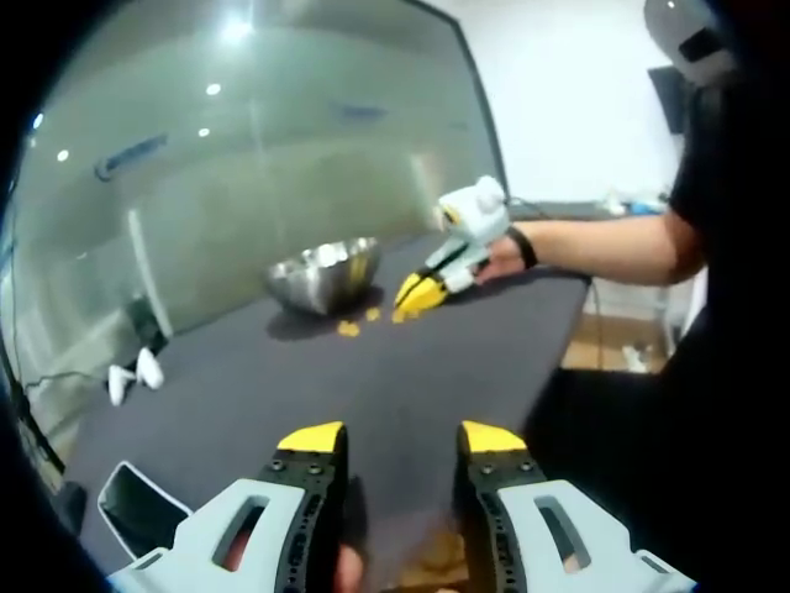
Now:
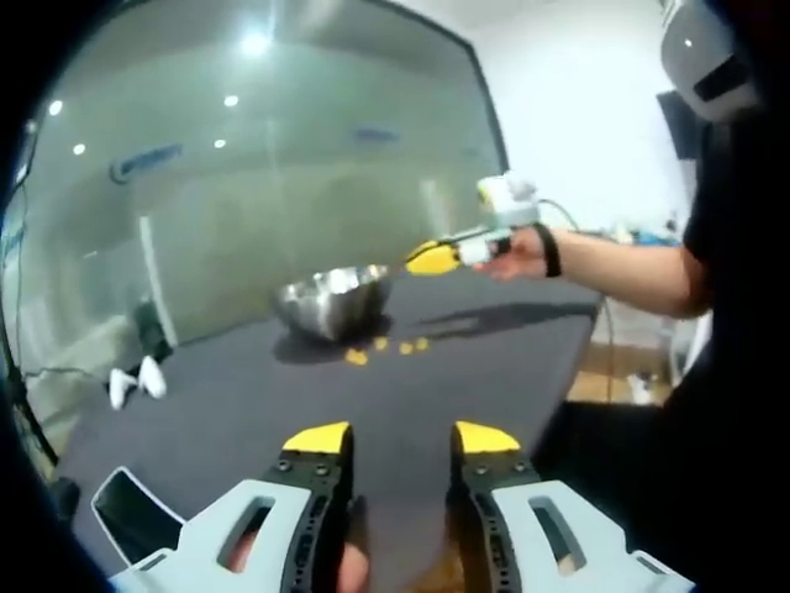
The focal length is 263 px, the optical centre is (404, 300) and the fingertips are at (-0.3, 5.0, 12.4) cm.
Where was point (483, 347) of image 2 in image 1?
[475, 314]
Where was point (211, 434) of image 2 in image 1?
[210, 421]
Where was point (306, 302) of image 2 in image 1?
[296, 277]
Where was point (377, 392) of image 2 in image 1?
[370, 363]
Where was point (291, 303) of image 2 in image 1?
[281, 279]
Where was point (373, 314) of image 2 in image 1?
[363, 285]
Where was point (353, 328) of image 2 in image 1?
[344, 300]
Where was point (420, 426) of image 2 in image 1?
[415, 398]
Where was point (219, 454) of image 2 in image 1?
[218, 441]
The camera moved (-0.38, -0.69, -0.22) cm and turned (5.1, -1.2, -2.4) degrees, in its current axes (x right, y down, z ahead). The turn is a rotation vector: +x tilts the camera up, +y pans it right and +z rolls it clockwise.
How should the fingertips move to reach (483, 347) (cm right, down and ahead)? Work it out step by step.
Same point in image 1: (475, 314)
Lens distortion: small
Without the rotation = (475, 314) rotated by (-5.1, 1.2, 2.4) degrees = (480, 341)
Disparity in y = 341 - 347 = -6 px, too small to triangulate
Estimated depth ≈ 29.6 cm
Right of the camera ≈ 9.3 cm
Down from the camera ≈ 5.6 cm
Offset = (right, down, depth) - fingertips = (9.3, 5.6, 29.6) - (-0.3, 5.0, 12.4) = (9.6, 0.6, 17.2) cm
Between the fingers? no
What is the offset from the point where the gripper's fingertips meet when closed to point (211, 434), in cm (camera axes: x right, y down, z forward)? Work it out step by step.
Same point in image 1: (210, 421)
Lens distortion: too large to triangulate
Estimated depth ≈ 19.1 cm
Right of the camera ≈ -20.1 cm
Down from the camera ≈ 13.9 cm
Offset = (right, down, depth) - fingertips = (-20.1, 13.9, 19.1) - (-0.3, 5.0, 12.4) = (-19.8, 8.9, 6.7) cm
Between the fingers? no
